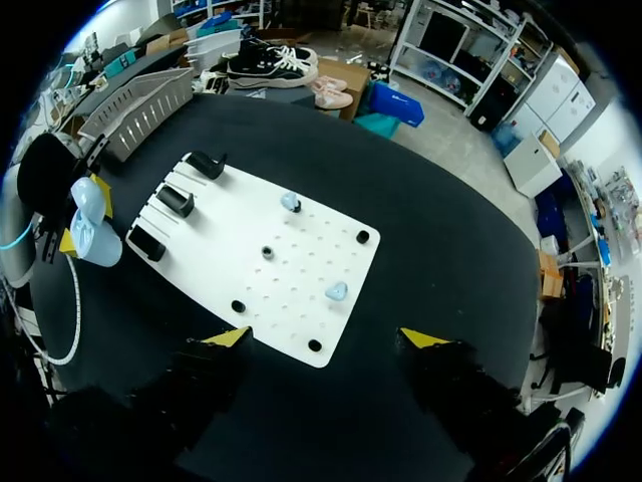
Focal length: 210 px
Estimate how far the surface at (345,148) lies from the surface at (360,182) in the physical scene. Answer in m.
0.067 metres.

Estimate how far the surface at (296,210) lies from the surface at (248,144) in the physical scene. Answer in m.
0.147 metres.

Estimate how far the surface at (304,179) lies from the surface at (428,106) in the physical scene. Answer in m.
2.457 metres.

